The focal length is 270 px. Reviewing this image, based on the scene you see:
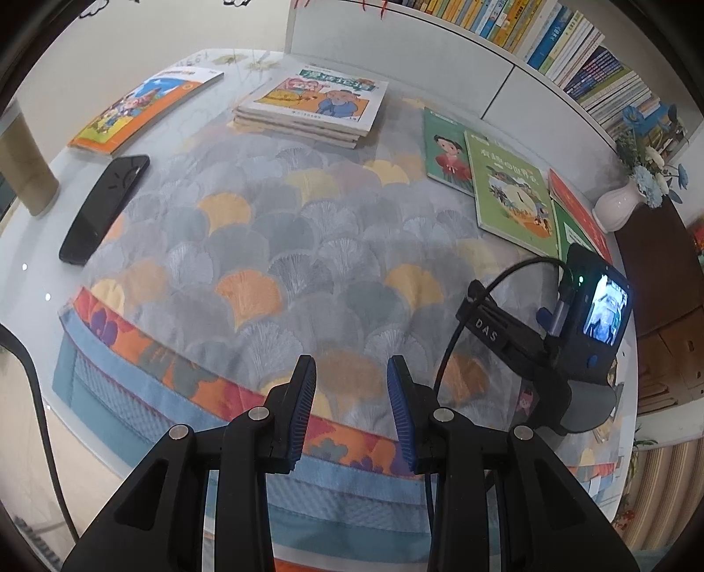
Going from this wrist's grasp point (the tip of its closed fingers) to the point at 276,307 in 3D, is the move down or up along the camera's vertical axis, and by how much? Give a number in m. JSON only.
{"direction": "up", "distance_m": 0.024}

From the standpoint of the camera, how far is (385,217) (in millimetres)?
255

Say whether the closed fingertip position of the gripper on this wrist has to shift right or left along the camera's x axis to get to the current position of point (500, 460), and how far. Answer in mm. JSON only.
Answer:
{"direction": "right", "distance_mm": 45}

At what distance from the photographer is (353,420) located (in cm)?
17.8

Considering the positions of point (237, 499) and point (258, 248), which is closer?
point (237, 499)

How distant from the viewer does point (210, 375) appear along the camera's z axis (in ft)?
0.555

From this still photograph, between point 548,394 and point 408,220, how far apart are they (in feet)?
0.661

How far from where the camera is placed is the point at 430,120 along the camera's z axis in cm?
36.7

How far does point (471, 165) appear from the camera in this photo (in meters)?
0.318

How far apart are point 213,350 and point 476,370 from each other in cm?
21.5

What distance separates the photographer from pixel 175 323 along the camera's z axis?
0.580 feet

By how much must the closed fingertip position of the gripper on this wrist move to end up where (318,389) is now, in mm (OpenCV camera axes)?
(-22, 34, 52)

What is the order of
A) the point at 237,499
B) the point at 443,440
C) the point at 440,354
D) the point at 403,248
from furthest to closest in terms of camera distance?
1. the point at 403,248
2. the point at 440,354
3. the point at 443,440
4. the point at 237,499

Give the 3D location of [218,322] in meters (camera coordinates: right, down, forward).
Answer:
(-0.097, 0.023, 0.185)

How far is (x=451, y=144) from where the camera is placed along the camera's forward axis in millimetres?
344

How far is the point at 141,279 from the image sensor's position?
0.182 meters

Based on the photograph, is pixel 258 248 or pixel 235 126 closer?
pixel 258 248

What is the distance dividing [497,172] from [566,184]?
13.74 inches

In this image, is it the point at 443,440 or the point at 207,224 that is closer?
the point at 443,440

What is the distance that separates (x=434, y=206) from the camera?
0.910 feet

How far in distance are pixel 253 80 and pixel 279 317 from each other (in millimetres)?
445

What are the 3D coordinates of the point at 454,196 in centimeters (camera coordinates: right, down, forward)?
(12.7, -11.5, 29.3)

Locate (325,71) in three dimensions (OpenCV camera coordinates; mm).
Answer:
(-39, -370, 342)

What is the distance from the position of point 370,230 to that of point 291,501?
23.6 cm

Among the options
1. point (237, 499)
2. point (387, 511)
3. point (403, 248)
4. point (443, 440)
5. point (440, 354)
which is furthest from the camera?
point (403, 248)

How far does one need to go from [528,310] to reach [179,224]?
1.201ft

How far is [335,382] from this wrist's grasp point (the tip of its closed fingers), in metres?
0.064
